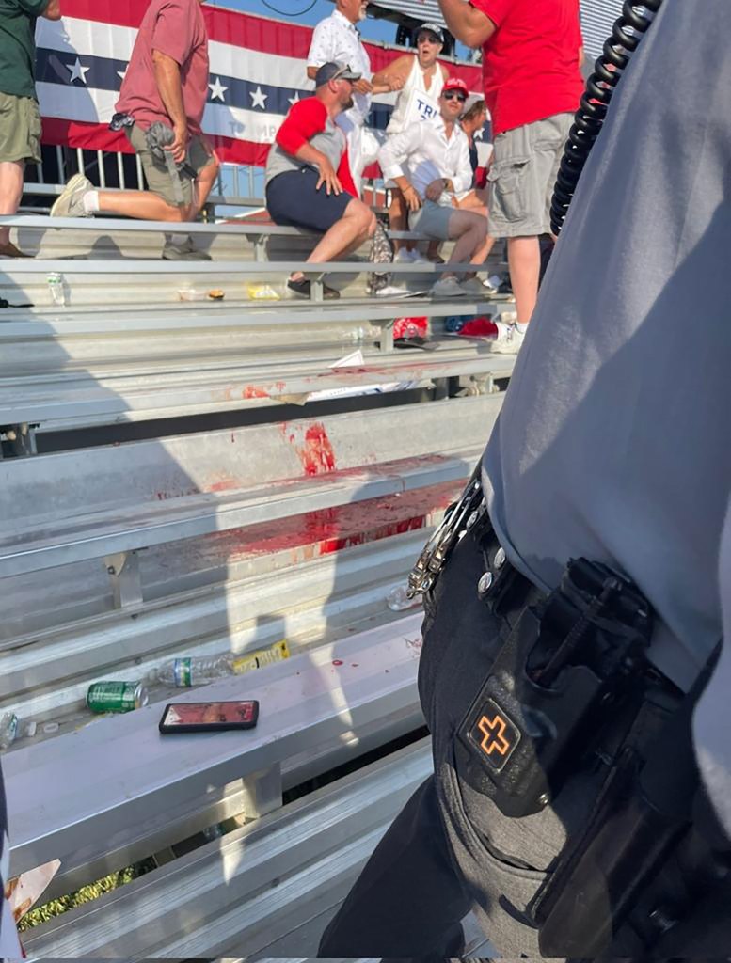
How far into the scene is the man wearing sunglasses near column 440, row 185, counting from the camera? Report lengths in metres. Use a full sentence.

Relative to the camera, the man wearing sunglasses near column 440, row 185 sits at a depth of 4.695 metres.

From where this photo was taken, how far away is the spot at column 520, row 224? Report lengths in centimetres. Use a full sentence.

The distance from the camera to the spot at column 520, row 224 is 289.4 centimetres.

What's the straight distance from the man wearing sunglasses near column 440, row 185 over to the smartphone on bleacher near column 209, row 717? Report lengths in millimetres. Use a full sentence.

The distance separating the man wearing sunglasses near column 440, row 185 and the smartphone on bleacher near column 209, row 717 is roughly 3710 millimetres.

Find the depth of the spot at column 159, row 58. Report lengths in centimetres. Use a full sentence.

Measured from the camera, the spot at column 159, row 58 is 352.6 centimetres away.

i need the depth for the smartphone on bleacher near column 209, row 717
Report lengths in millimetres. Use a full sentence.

From the lens, the smartphone on bleacher near column 209, row 717 is about 1546 millimetres away.

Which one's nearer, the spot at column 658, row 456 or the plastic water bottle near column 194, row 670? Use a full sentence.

The nearer to the camera, of the spot at column 658, row 456 and the plastic water bottle near column 194, row 670, is the spot at column 658, row 456.

